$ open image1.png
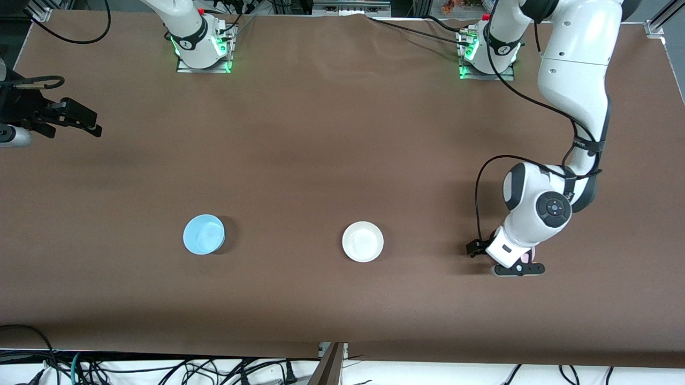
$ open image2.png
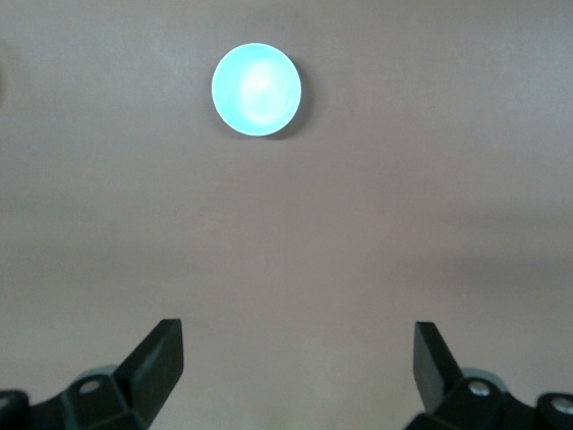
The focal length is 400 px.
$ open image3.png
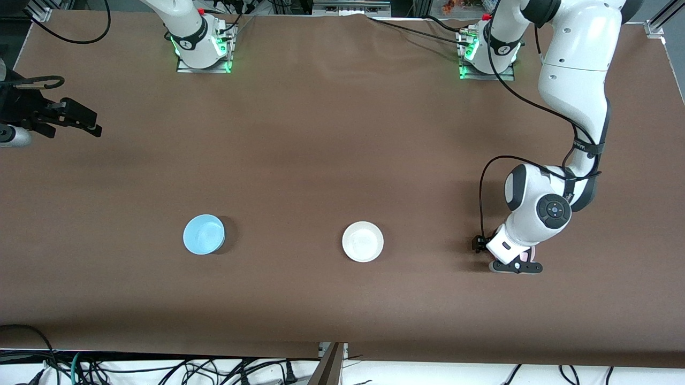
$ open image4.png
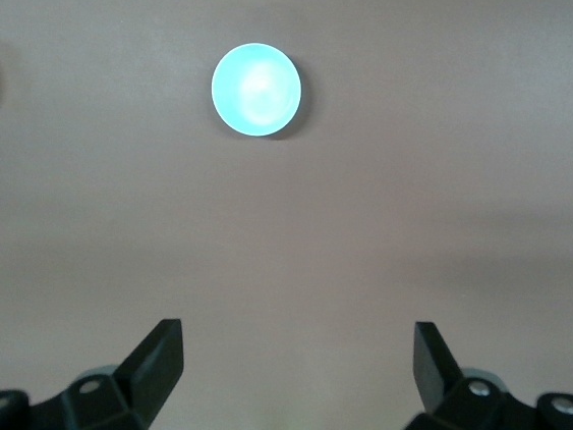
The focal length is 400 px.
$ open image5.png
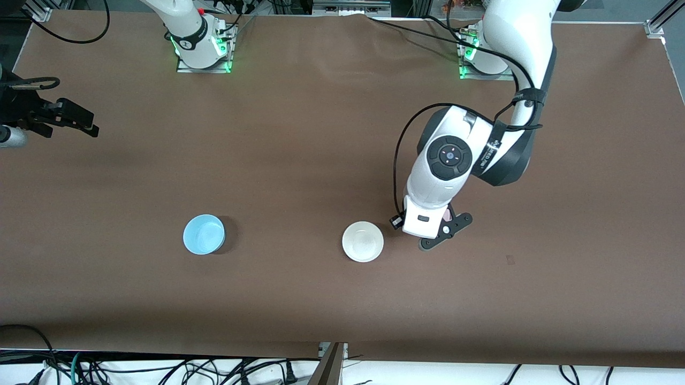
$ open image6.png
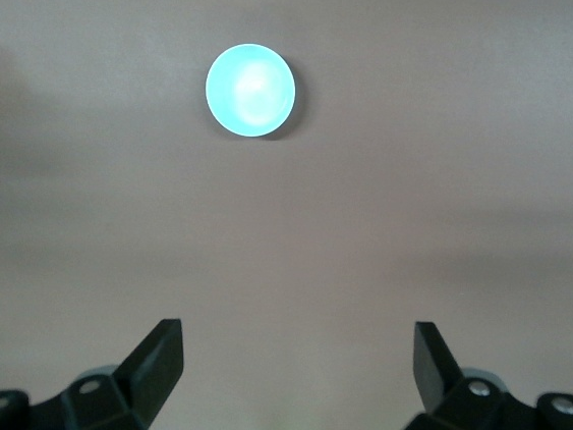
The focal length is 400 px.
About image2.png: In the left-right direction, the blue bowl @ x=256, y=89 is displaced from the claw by 86 millimeters to the left.
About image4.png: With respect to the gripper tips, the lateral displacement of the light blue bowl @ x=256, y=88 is 86 millimeters to the left.
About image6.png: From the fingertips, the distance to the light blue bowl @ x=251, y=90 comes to 448 millimeters.
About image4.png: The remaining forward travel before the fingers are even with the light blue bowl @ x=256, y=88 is 411 millimeters.
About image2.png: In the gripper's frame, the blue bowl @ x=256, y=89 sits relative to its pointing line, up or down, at 151 millimeters up.
